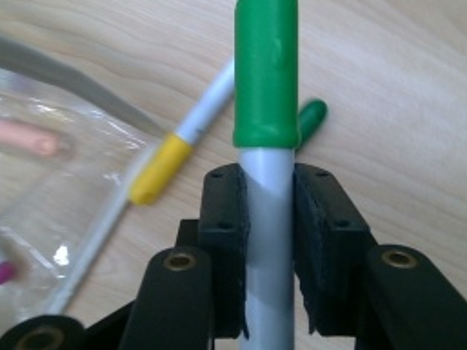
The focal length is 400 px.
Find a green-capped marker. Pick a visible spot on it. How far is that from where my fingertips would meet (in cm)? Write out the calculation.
Where the fingertips would meet: pixel (264, 191), depth ≈ 11.2 cm
Green-capped marker: pixel (266, 60), depth ≈ 10.6 cm
Ahead = object depth - fingertip depth = 10.6 - 11.2 = -0.6 cm
Right of the fingertips ≈ 0.0 cm
Down from the fingertips ≈ -3.5 cm
Straight-line distance = √(ahead² + right² + down²) = √((-0.6)² + 0.0² + (-3.5)²) = 3.6 cm
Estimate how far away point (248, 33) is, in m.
0.108
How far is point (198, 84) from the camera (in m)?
0.255
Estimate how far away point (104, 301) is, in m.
0.237
